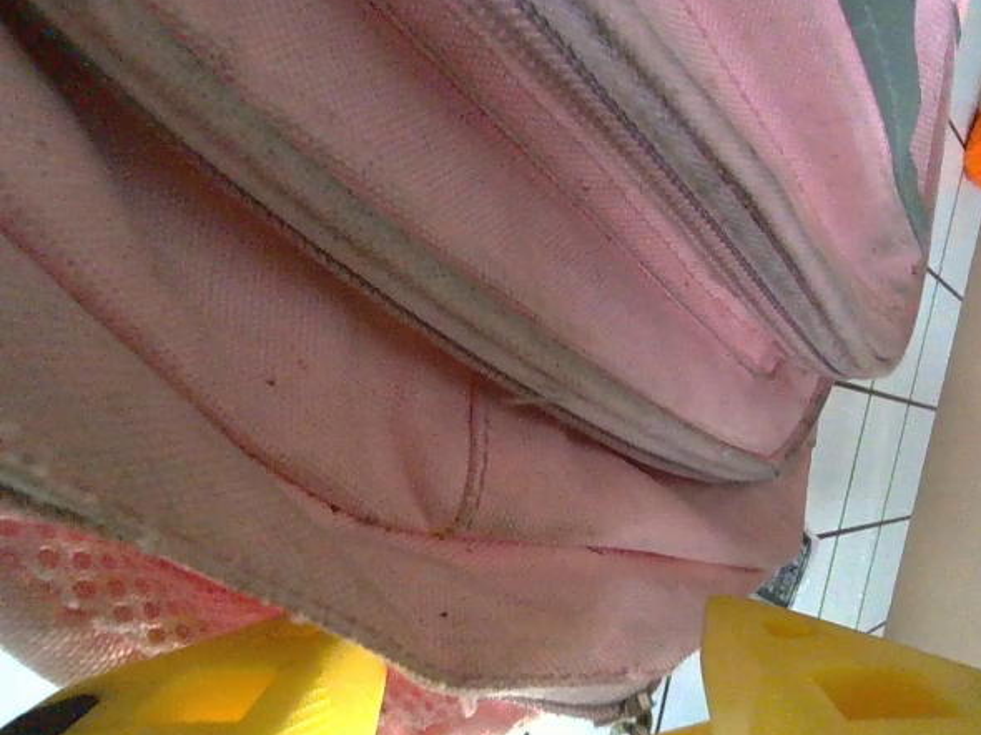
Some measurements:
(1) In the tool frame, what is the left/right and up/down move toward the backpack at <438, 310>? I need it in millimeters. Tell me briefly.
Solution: Go 13 millimeters left and 43 millimeters up.
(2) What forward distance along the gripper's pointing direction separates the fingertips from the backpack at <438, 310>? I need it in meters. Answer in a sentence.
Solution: The backpack at <438, 310> lies ahead of the gripper tips, along the gripper axis, by 0.011 meters.
